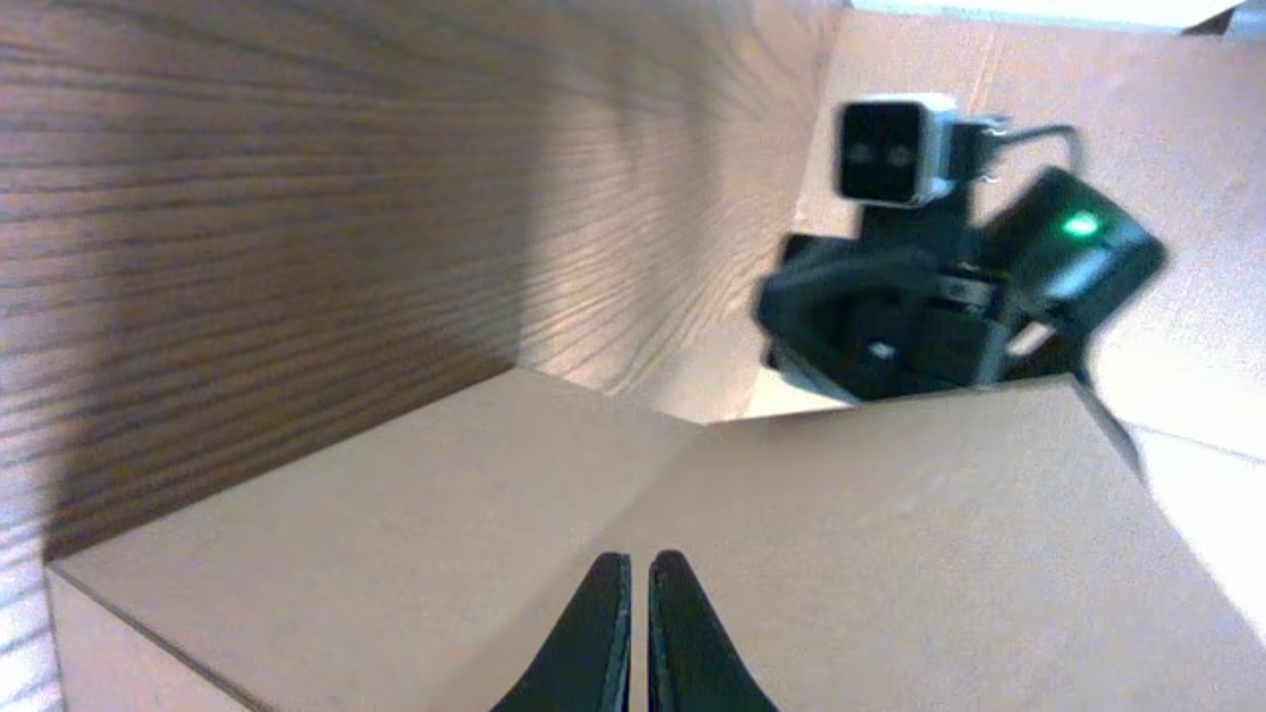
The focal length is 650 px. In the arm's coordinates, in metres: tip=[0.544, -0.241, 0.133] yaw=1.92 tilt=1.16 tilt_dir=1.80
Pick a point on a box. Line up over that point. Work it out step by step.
Box: pixel (946, 566)
Spot straight below the gripper: (65, 366)
Gap right in the picture ≈ 0.055 m
Gap up in the picture ≈ -0.033 m
Picture right, in the arm's axes = (cos(yaw), sin(yaw)) = (cos(1.92), sin(1.92)) = (-0.342, 0.940)
Picture up, in the arm's axes = (-sin(yaw), cos(yaw)) = (-0.940, -0.342)
Move = gap right × picture right + gap up × picture up = 0.055 × (-0.342, 0.940) + (-0.033) × (-0.940, -0.342) = (0.012, 0.063) m
New position = tip + move = (0.544, -0.241) + (0.012, 0.063) = (0.556, -0.178) m
Length of the move = √(0.012² + 0.063²) = 0.064 m
Lined up before moving (within 0.02 m)? 0.064 ≥ 0.02, so no
